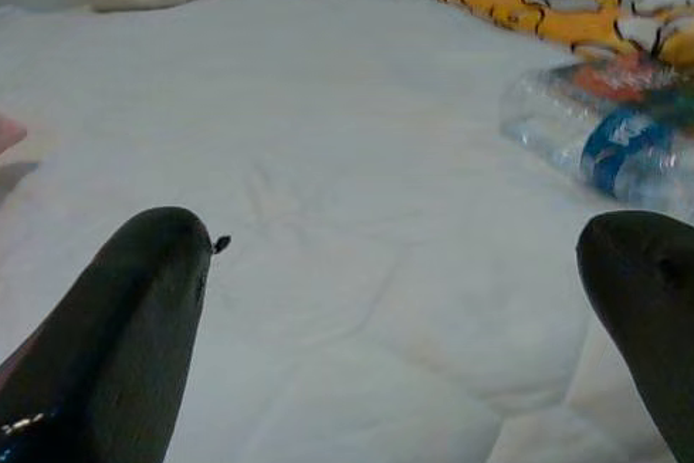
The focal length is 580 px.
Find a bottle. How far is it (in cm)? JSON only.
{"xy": [613, 146], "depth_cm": 42.4}
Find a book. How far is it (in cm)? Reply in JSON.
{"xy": [676, 97], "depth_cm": 54.5}
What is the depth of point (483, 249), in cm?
39.8
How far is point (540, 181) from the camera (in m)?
0.463
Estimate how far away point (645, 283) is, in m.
0.082
